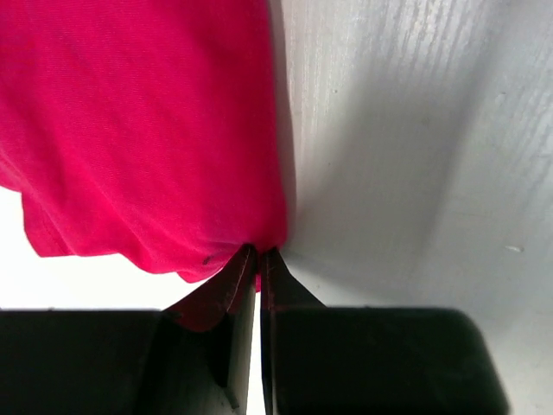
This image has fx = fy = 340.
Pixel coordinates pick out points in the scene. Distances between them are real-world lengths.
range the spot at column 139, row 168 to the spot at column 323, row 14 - 9.5 centimetres
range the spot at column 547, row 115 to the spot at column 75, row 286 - 33.3 centimetres
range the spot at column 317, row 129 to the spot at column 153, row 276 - 15.5 centimetres
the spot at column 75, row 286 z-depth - 29.4 centimetres
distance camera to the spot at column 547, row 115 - 8.1 centimetres
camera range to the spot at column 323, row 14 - 9.5 centimetres
